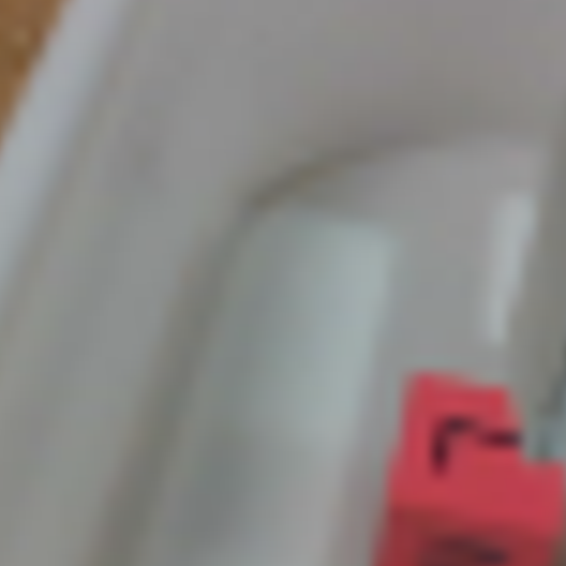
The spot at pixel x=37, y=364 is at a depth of 285 millimeters.
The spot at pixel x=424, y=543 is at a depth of 325 millimeters.
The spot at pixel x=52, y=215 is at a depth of 285 millimeters.
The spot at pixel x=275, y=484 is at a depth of 357 millimeters.
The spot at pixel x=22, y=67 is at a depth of 445 millimeters.
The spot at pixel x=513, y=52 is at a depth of 415 millimeters.
